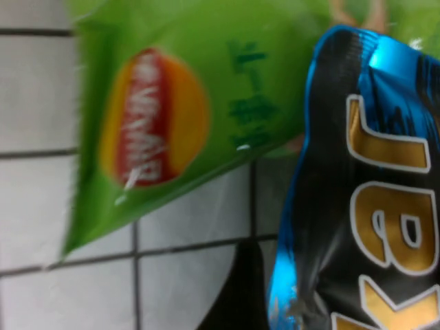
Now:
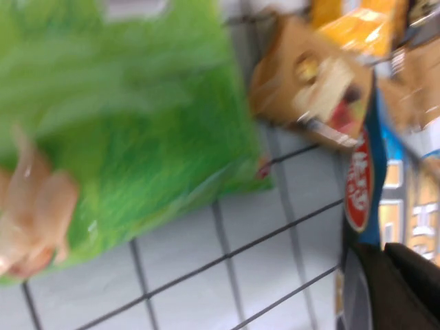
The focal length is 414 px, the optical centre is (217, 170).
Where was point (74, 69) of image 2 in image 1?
out of view
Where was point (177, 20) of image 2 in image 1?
out of view
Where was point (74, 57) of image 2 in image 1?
out of view
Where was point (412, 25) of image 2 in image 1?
out of view
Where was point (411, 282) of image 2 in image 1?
on the gripper
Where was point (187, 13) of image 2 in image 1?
out of view
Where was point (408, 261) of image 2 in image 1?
on the gripper
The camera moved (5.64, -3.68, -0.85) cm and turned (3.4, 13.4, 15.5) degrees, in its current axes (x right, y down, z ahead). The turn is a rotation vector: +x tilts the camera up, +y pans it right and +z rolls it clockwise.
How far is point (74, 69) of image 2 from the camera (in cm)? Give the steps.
Same point in image 1: out of view, so can't triangulate
Depth ≈ 14.2 cm
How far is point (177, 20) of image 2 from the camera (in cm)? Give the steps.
Same point in image 1: out of view, so can't triangulate
Depth ≈ 17.9 cm
